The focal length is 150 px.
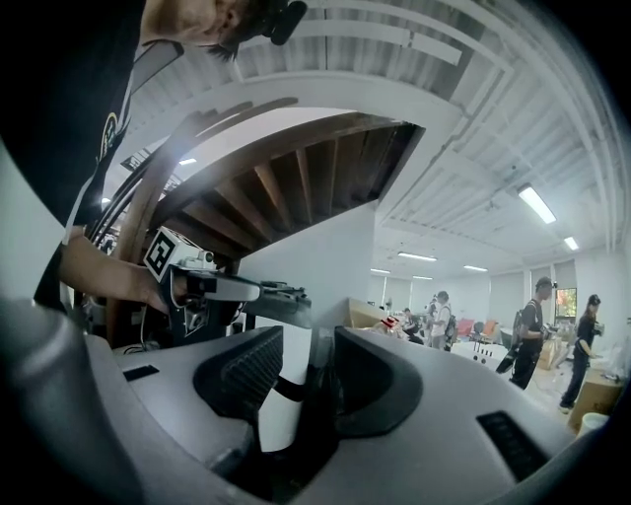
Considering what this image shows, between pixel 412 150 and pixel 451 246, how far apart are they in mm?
3256

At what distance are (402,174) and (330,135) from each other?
0.95 m

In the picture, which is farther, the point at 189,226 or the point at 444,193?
the point at 444,193

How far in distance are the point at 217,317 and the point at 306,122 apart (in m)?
1.10

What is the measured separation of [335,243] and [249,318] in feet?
5.03

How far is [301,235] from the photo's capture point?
1.93 metres

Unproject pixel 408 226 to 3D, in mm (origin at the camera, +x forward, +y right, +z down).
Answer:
(2580, 1796, -482)

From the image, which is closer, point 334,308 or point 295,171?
point 295,171

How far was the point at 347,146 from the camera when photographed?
3.353ft

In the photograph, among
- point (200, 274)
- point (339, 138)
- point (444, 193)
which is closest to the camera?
point (200, 274)

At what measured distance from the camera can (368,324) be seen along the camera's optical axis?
4.707 ft

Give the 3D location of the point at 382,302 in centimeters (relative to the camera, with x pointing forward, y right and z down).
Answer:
(564.8, 273.4, 210.2)

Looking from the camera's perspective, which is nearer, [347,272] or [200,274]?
[200,274]

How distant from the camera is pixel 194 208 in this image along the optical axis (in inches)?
31.29

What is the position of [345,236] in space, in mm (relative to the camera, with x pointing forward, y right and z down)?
(1939, 397, -200)

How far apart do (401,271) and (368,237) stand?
4346 millimetres

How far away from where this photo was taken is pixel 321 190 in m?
1.46

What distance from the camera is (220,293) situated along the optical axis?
181 millimetres

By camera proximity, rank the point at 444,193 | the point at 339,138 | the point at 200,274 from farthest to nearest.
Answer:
the point at 444,193
the point at 339,138
the point at 200,274

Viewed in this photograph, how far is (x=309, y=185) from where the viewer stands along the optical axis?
1.35 m

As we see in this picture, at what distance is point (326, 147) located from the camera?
93.6 cm

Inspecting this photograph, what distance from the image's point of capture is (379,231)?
298.4 centimetres

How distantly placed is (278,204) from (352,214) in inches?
43.19
